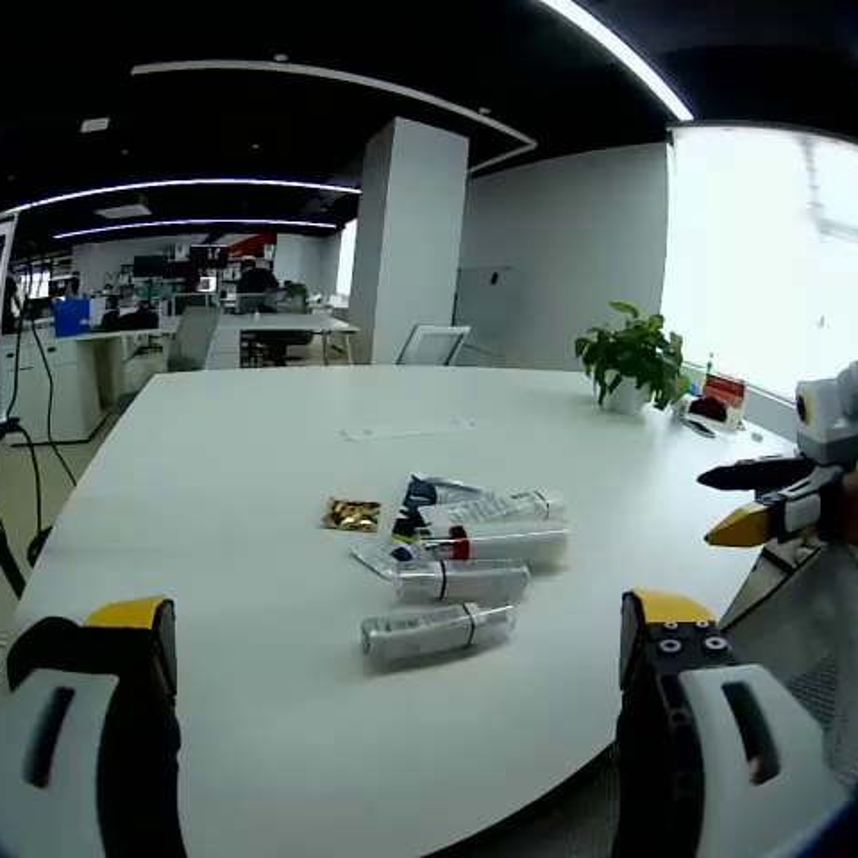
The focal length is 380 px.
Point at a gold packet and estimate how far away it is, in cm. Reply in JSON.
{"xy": [358, 517], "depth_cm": 43.2}
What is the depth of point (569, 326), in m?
2.882
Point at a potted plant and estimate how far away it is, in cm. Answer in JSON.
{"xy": [635, 353], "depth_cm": 92.8}
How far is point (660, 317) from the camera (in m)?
0.986
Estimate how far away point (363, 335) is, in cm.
317.6
